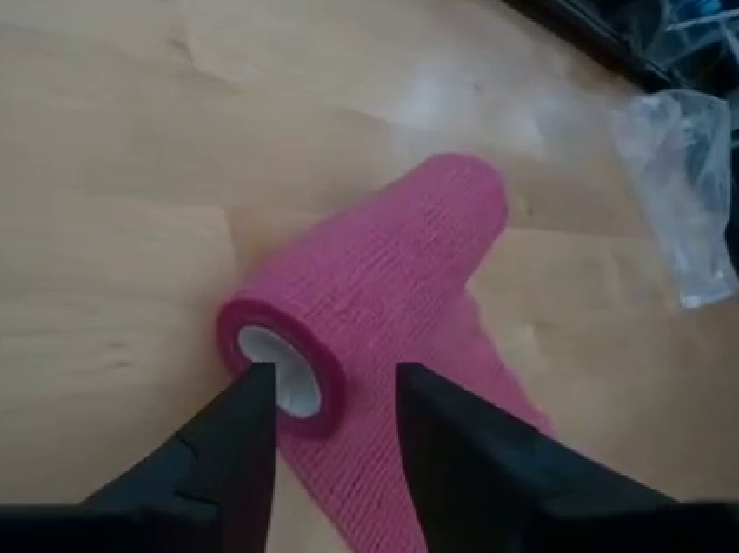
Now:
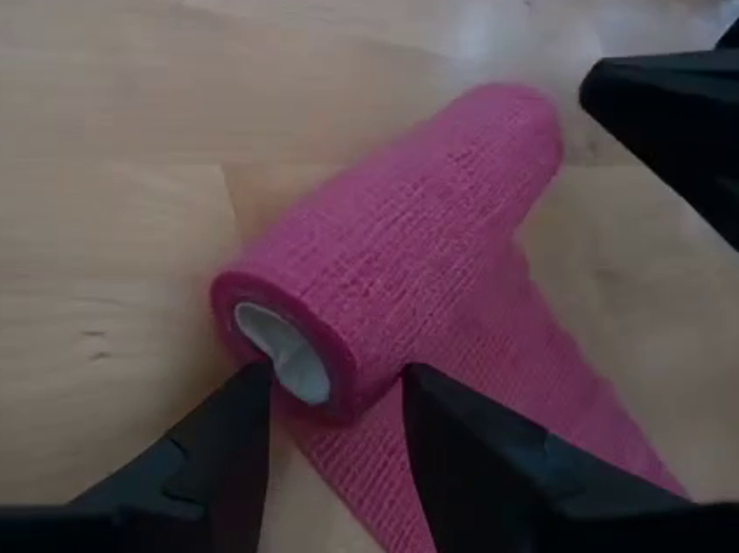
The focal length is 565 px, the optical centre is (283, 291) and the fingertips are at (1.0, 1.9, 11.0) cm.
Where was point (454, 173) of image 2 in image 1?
[422, 226]
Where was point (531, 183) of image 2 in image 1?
[482, 239]
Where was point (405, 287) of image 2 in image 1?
[384, 319]
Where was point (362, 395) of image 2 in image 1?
[348, 409]
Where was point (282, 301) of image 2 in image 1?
[286, 324]
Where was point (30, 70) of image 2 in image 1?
[63, 113]
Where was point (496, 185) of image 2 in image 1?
[455, 238]
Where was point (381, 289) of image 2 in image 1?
[366, 318]
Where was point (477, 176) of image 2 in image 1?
[440, 230]
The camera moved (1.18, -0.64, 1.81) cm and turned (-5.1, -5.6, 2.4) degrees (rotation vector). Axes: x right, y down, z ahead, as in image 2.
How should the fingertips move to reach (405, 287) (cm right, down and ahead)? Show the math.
Same point in image 1: (384, 319)
Lens distortion: small
With the camera's turn undone = (384, 319) rotated by (5.1, 5.6, -2.4) degrees = (442, 263)
Shift in x = 442 - 405 = 37 px
Pixels from centre = 442 - 283 = 159 px
Depth = (focal length * move right - pixels from centre * move ahead) / shift = (565 * 1.18 - 159 * 1.81) / 37 = (666.7 - 287.79) / 37 = 378.91 / 37 = 10.2 cm
Right of the camera = (x - centre x) * depth / focal length = (405 - 283) * 10.2 / 565 = 2.2 cm
Down from the camera = (y - centre y) * depth / focal length = (287 - 291) * 10.2 / 565 = -0.1 cm
From the fingertips = (right, down, depth) - fingertips = (2.2, -0.1, 10.2) - (1.0, 1.9, 11.0) = (1.2, -2.0, -0.8) cm
If I closed now, would that point be between the fingertips? no
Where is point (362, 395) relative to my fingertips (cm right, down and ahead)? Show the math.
Same point in image 1: (348, 409)
Lens distortion: small
With the camera's turn undone = (348, 409) rotated by (5.1, 5.6, -2.4) degrees = (407, 355)
Shift in x = 407 - 362 = 45 px
Pixels from centre = 407 - 283 = 124 px
Depth = (focal length * move right - pixels from centre * move ahead) / shift = (565 * 1.18 - 124 * 1.81) / 45 = (666.7 - 224.44) / 45 = 442.26 / 45 = 9.8 cm
Right of the camera = (x - centre x) * depth / focal length = (362 - 283) * 9.8 / 565 = 1.4 cm
Down from the camera = (y - centre y) * depth / focal length = (395 - 291) * 9.8 / 565 = 1.8 cm
From the fingertips = (right, down, depth) - fingertips = (1.4, 1.8, 9.8) - (1.0, 1.9, 11.0) = (0.4, -0.1, -1.2) cm
If I closed now, would that point be between the fingertips? yes
